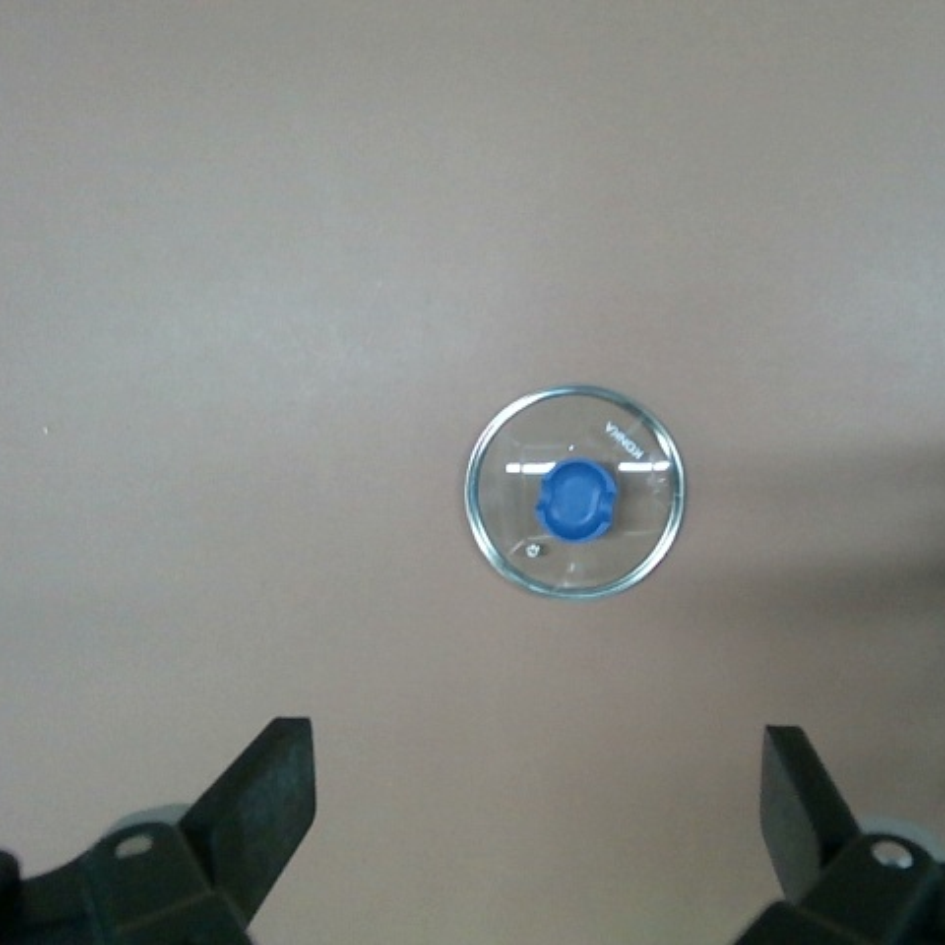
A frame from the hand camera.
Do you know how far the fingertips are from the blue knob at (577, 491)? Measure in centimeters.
38.8 cm
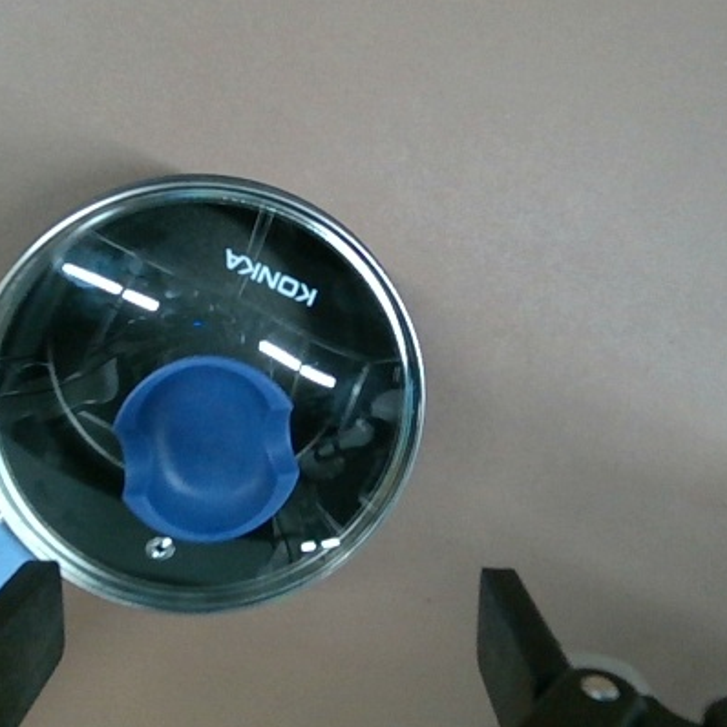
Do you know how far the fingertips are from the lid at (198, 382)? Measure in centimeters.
8.0 cm
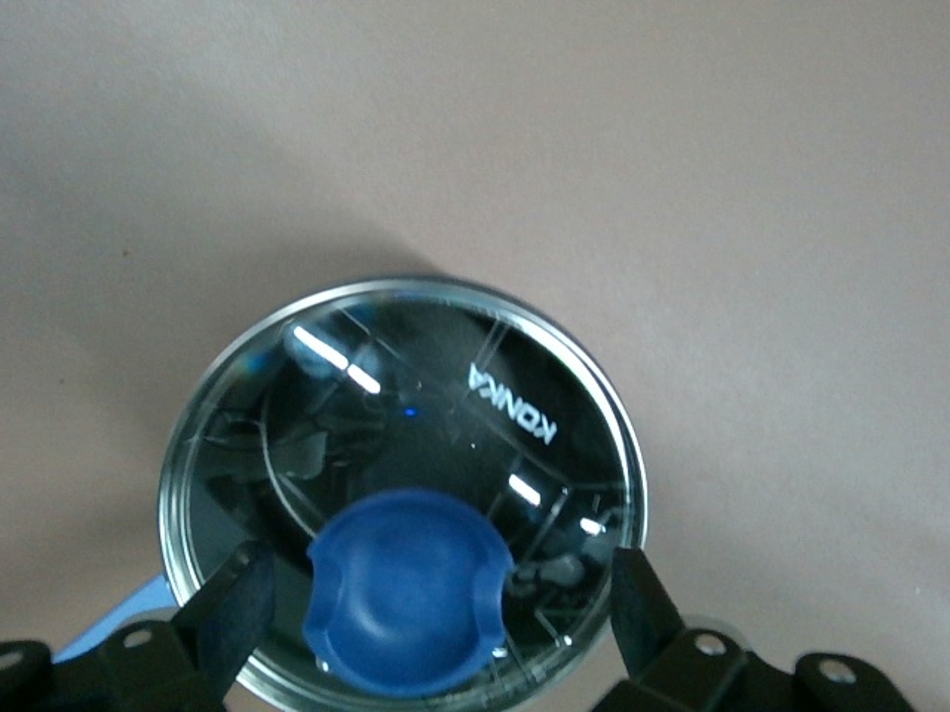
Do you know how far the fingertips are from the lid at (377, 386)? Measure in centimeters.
9.3 cm
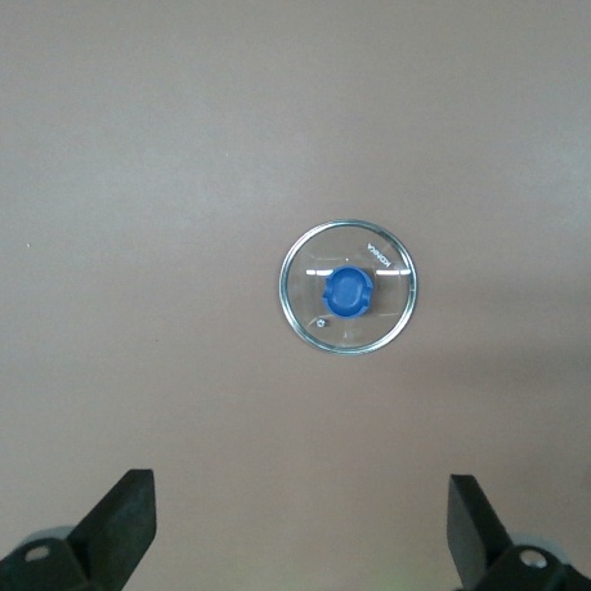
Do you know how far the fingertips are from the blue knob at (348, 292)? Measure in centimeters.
42.2 cm
